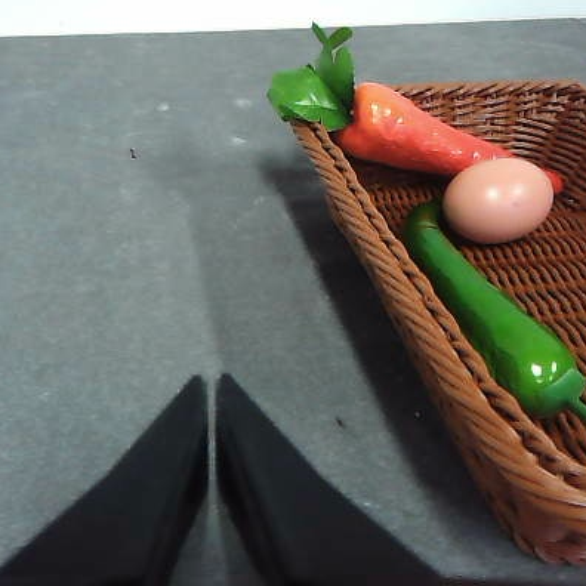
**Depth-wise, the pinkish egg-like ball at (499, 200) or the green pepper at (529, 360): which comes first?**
The green pepper

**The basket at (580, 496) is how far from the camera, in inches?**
Roughly 6.8 inches

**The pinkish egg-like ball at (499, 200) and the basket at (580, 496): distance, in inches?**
Roughly 7.6 inches

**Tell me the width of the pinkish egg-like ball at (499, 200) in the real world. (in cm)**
Roughly 5.4 centimeters

